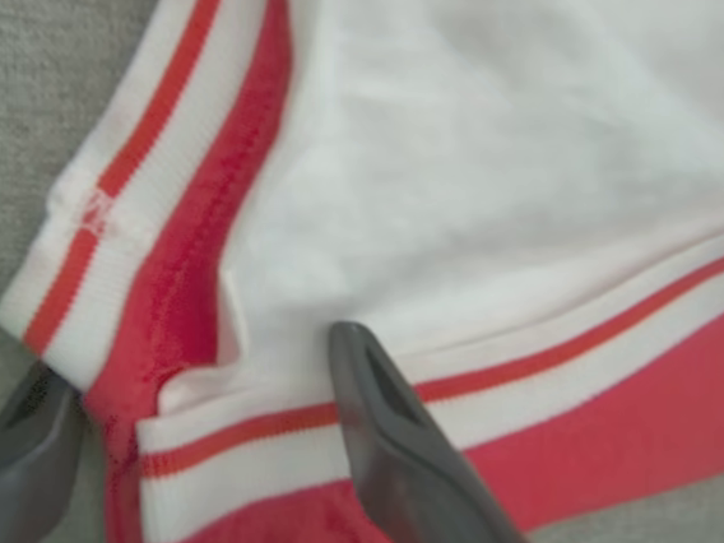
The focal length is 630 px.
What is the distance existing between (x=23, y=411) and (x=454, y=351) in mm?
75

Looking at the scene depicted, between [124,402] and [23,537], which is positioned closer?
[23,537]

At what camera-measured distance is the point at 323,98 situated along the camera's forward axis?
0.101 metres

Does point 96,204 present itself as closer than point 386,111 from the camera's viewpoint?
Yes

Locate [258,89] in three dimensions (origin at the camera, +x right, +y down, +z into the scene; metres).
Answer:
(-0.016, -0.028, 0.098)

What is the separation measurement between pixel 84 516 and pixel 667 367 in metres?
0.117

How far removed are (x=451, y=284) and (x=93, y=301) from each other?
0.205 ft

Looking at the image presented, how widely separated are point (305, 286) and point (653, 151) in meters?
0.075

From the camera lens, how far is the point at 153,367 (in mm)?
88

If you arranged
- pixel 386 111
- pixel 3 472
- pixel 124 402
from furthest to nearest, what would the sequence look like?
pixel 386 111 → pixel 124 402 → pixel 3 472

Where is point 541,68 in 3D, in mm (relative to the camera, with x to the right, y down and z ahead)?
(29, -34, 118)

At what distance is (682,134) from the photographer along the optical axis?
0.138 metres

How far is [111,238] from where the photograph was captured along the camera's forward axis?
8.6 centimetres

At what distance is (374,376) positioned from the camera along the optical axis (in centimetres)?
9.3

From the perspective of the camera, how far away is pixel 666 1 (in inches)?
5.30

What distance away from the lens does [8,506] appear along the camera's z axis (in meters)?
0.062

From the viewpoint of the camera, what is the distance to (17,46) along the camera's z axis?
0.081 meters

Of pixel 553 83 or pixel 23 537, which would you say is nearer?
pixel 23 537

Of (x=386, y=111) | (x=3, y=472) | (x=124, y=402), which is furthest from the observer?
(x=386, y=111)

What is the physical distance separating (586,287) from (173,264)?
0.081m

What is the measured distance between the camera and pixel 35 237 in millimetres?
81

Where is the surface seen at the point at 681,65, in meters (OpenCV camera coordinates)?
(0.059, -0.039, 0.138)

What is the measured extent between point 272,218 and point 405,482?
0.138 ft
